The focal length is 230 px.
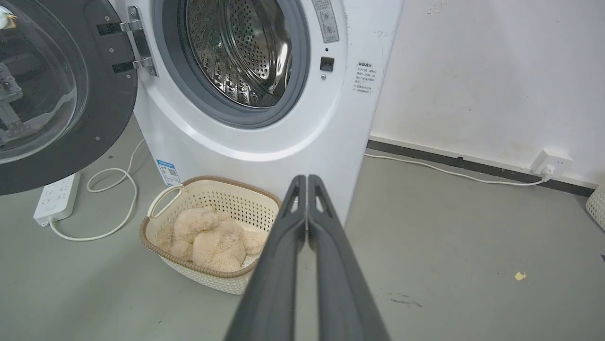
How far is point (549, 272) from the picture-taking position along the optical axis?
607mm

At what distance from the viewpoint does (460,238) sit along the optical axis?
699mm

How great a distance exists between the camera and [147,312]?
51.4 cm

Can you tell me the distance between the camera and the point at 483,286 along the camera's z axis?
58.4cm

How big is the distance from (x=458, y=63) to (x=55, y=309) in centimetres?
131.7

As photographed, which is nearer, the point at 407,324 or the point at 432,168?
the point at 407,324

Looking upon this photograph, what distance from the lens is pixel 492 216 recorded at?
764 millimetres

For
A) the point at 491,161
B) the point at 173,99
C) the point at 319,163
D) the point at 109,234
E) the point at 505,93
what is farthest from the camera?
the point at 491,161

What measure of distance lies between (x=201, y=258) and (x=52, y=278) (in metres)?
0.421

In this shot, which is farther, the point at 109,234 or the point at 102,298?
the point at 109,234

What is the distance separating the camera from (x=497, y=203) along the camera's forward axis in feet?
2.664

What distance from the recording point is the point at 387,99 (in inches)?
35.54

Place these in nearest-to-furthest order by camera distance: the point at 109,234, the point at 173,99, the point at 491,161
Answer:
the point at 173,99, the point at 109,234, the point at 491,161

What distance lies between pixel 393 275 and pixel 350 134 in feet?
1.365

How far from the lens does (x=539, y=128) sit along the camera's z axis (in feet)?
2.545

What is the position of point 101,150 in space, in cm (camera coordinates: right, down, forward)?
(-45.5, -3.8, 52.1)

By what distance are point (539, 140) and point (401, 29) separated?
63.9cm

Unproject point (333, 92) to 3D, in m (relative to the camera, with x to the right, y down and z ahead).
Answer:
(0.061, -0.134, 0.420)

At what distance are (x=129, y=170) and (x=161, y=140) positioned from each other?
1.237 ft

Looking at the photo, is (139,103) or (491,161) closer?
(139,103)

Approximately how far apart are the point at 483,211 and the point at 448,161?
250 millimetres

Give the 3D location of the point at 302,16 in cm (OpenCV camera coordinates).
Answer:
(0.4, -24.0, 36.8)

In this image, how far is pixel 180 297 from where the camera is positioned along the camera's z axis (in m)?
0.544
